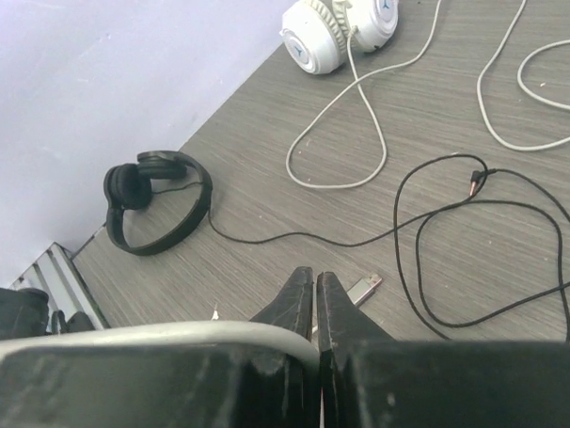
### Suppose the robot's fingers can barely span the small black headset at (x=164, y=165). Would they span the ear cup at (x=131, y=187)?
A. no B. yes
B

### Sorting the image centre and the ear cup by x ascending, which comes first, the object or the centre?
A. the centre B. the object
B

### Turned a quarter turn counterclockwise, would the ear cup sit above the white headset at (x=316, y=32) in the picture?
A. yes B. no
B

### A vertical line sweeps across the photo from right to left. Which does it reach last, the white headset at (x=316, y=32) or the small black headset at (x=164, y=165)?
A. the small black headset B. the white headset
A

### If the ear cup were laid flat and centered on top of the small black headset at (x=164, y=165), would it overhang the edges?
A. no B. yes
A

